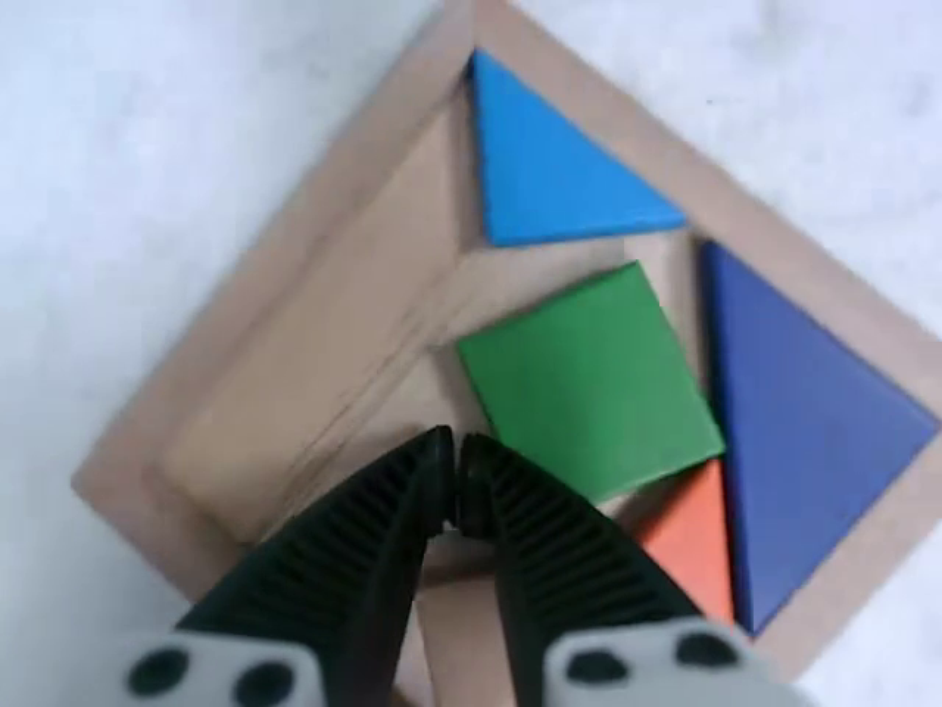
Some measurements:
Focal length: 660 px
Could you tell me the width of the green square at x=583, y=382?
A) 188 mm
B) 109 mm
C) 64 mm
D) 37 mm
D) 37 mm

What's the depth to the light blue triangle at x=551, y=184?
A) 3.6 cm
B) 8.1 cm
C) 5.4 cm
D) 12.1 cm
D) 12.1 cm

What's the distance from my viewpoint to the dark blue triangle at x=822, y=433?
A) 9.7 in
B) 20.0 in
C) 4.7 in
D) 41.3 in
C) 4.7 in

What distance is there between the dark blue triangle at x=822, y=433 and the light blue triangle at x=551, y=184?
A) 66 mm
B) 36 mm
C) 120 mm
A) 66 mm

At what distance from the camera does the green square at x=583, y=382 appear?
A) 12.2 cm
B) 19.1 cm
A) 12.2 cm

